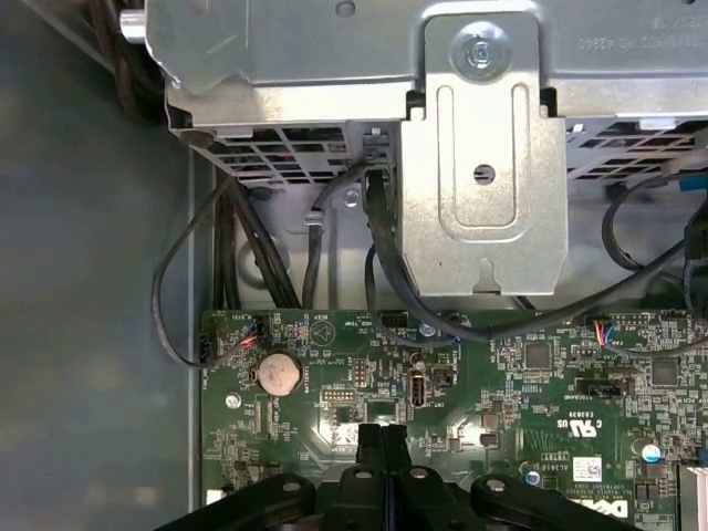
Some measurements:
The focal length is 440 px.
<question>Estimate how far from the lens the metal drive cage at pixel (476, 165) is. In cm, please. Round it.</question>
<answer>It's roughly 13 cm from the lens.</answer>
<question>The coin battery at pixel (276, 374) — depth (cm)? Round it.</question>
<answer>Maybe 21 cm.</answer>
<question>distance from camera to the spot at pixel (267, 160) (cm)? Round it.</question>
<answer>Maybe 18 cm.</answer>
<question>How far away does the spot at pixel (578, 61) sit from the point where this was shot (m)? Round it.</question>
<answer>About 0.13 m.</answer>
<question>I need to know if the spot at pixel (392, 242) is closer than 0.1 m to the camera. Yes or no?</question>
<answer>No</answer>
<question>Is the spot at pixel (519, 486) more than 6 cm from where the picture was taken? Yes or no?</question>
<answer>Yes</answer>
